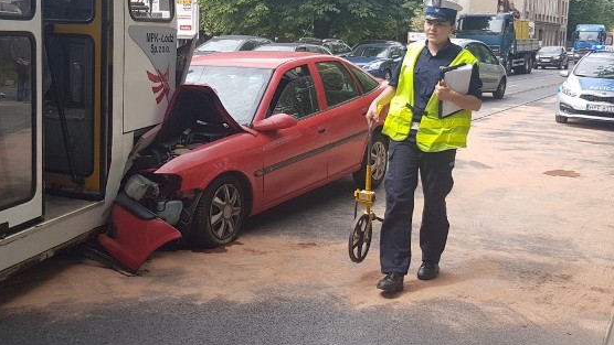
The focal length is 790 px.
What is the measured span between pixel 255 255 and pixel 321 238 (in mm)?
811

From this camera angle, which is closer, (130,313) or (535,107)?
(130,313)

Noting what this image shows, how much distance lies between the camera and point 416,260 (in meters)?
6.33

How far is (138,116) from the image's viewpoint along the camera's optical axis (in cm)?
587

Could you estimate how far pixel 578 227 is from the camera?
771 centimetres

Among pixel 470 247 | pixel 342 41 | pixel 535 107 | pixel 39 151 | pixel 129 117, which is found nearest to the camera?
pixel 39 151

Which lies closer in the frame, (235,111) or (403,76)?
(403,76)

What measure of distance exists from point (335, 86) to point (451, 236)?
1.98m

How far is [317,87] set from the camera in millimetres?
7717

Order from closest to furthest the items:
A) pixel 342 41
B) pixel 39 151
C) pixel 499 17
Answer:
pixel 39 151
pixel 342 41
pixel 499 17

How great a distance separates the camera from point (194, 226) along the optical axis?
6.12 metres

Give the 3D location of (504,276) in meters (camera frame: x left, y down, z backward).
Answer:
(-1.49, 0.79, -6.03)

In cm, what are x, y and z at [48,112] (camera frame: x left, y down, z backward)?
(183, -42, -550)

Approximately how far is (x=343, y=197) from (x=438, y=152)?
324 centimetres

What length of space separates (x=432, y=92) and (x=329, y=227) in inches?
90.6

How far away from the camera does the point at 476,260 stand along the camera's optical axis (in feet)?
21.1

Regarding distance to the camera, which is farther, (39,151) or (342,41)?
(342,41)

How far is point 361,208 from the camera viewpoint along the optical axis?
8.16m

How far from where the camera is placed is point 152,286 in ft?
17.9

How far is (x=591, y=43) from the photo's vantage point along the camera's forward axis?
5639 centimetres

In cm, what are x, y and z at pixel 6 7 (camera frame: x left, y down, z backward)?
(171, -94, -441)

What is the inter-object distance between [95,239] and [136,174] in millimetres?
578

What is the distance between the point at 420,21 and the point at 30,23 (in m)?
35.9
